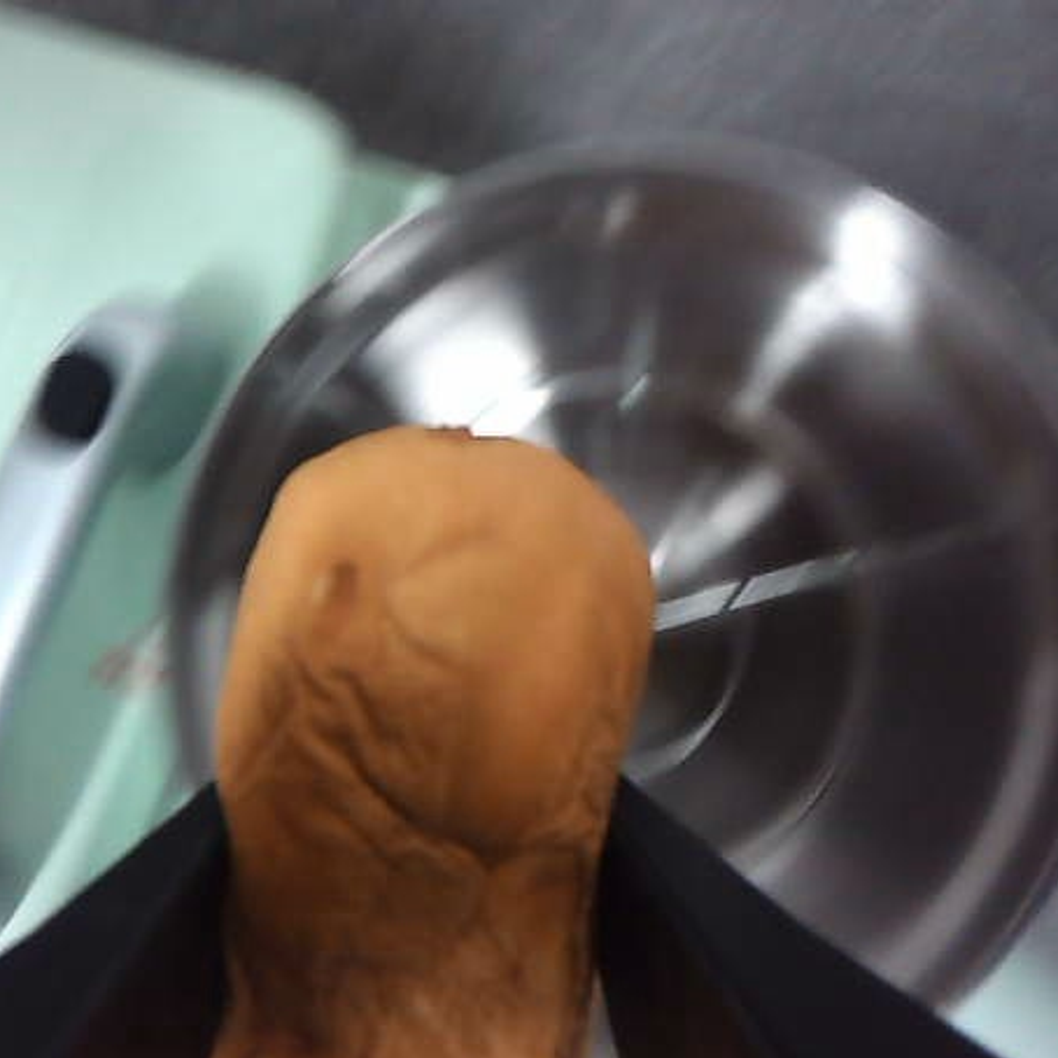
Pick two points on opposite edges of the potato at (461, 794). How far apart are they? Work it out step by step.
Physical size ≈ 3.9 cm
Edge pixels: (214, 755), (608, 818)
Size in the image = √((608 - 214)² + (818 - 755)²) = 399 px
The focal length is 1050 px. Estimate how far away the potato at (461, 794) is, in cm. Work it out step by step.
Distance = focal length · physical size / size in the image = 1050 · 3.9 / 399 = 10.3 cm
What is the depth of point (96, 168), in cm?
25.4
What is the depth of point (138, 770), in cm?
25.1
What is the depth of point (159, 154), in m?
0.251
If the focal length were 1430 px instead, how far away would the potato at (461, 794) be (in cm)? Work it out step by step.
Distance = focal length · physical size / size in the image = 1430 · 3.9 / 399 = 14.0 cm
